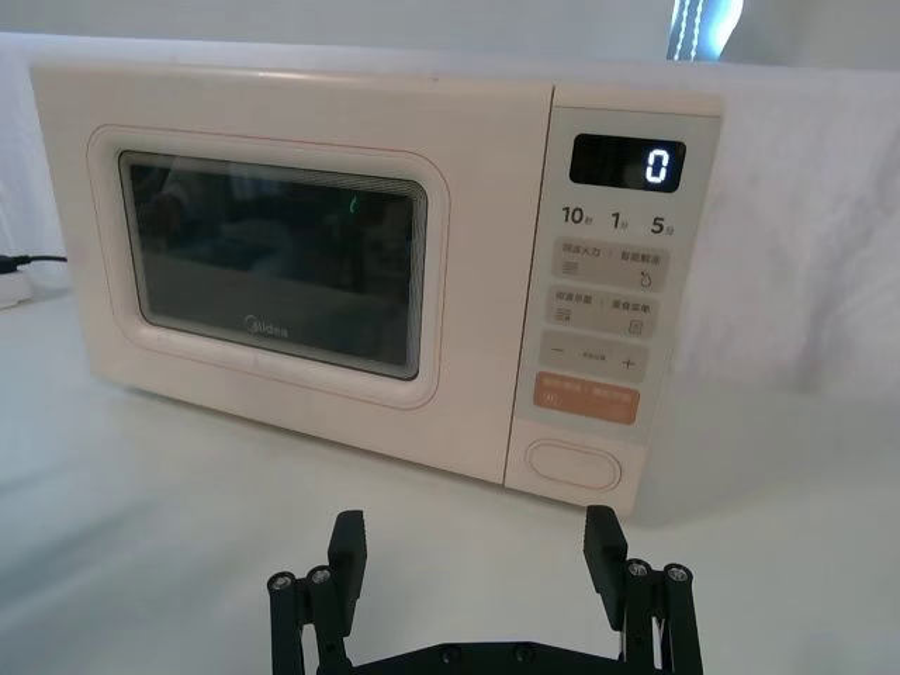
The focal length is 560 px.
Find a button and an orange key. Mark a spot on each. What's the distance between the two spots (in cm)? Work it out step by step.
Button: pixel (574, 464), depth ≈ 33.4 cm
Orange key: pixel (587, 398), depth ≈ 31.7 cm
Gap in the image plane ≈ 4.2 cm
Depth gap = 33.4 - 31.7 = 1.7 cm
Total distance = √(gap in the image plane² + depth gap²) = √(4.2² + 1.7²) = 4.5 cm
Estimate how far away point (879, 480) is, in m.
0.42
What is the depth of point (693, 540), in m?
0.34
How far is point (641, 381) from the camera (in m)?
0.30
